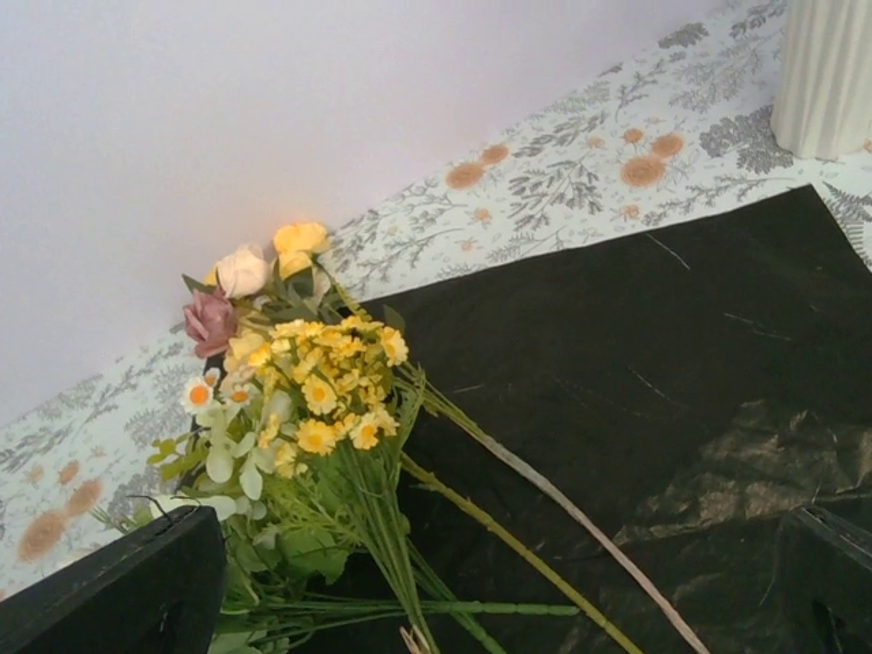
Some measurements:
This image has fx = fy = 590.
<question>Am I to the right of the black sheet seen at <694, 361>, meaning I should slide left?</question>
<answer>nope</answer>
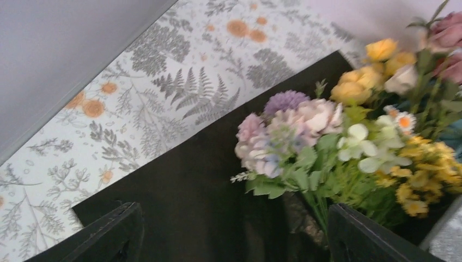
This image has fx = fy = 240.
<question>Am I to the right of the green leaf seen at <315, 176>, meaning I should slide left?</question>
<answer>nope</answer>
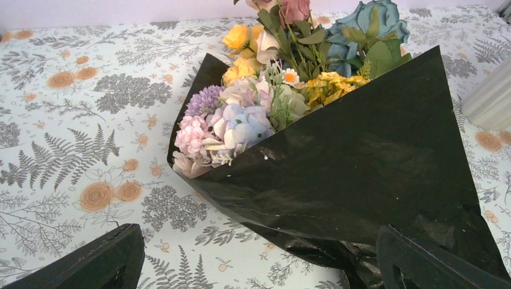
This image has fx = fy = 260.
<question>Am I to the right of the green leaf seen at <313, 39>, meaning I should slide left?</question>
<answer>nope</answer>
